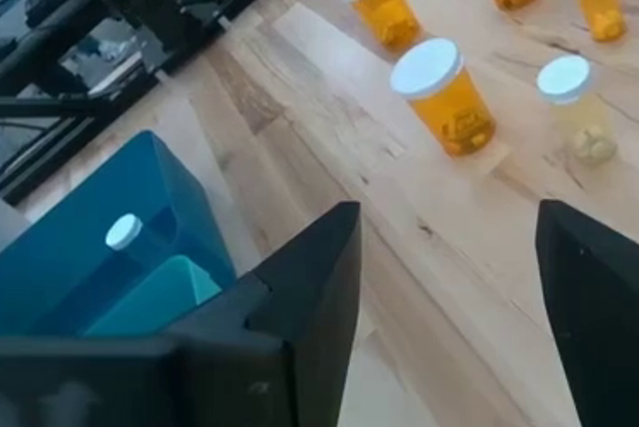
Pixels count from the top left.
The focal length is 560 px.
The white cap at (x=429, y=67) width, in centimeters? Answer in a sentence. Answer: The white cap at (x=429, y=67) has a width of 4.5 centimeters.
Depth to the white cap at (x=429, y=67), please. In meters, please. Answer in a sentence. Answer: Seen from the camera, the white cap at (x=429, y=67) lies at a depth of 0.334 meters.
